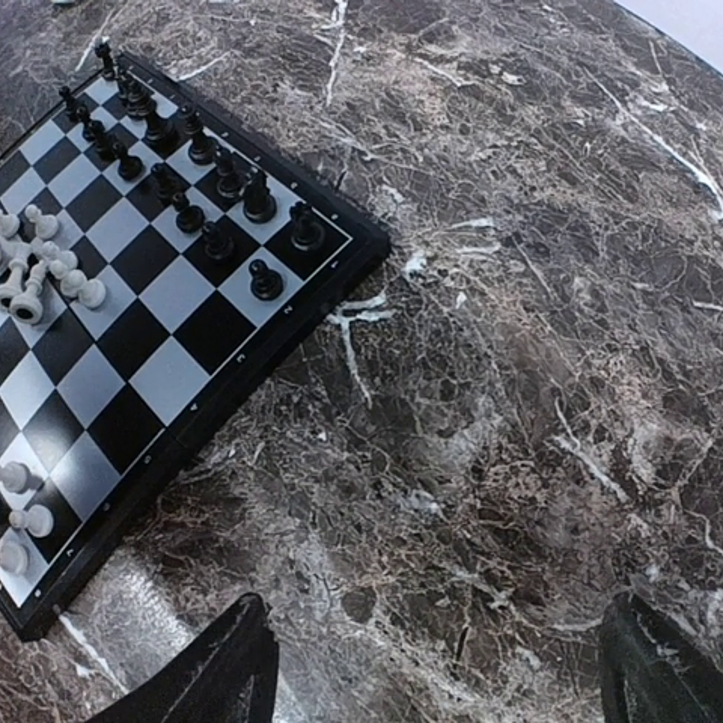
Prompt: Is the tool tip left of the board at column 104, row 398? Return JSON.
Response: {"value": false}

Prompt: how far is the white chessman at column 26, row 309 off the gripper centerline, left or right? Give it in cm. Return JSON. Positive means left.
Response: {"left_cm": 22.3}

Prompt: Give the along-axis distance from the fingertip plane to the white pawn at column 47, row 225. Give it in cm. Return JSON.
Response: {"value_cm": 18.3}

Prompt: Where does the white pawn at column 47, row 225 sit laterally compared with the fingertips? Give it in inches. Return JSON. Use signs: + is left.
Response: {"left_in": 9.0}

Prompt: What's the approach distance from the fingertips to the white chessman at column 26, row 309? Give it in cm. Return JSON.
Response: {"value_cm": 14.6}

